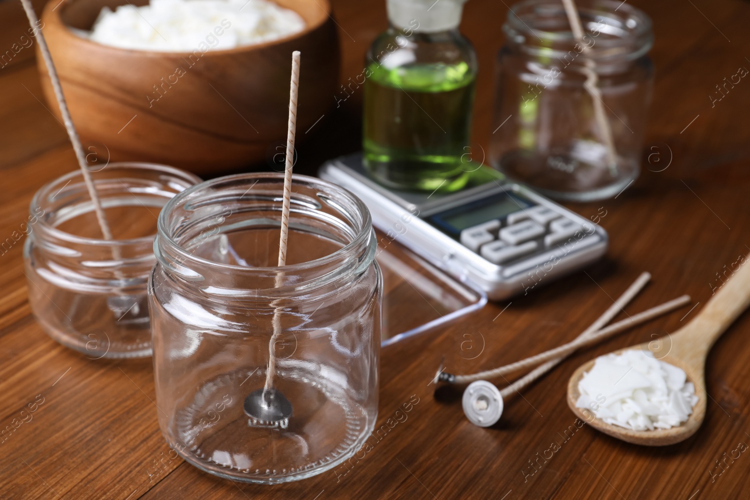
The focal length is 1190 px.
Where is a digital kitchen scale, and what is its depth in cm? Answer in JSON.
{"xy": [478, 229], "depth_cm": 45.0}
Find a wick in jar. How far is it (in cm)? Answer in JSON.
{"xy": [271, 398], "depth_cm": 36.9}
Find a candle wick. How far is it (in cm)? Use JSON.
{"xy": [284, 215], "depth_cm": 34.5}
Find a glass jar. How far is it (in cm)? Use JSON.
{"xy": [241, 321], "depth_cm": 35.2}
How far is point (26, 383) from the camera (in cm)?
39.4
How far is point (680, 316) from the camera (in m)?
0.436
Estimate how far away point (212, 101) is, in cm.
46.7
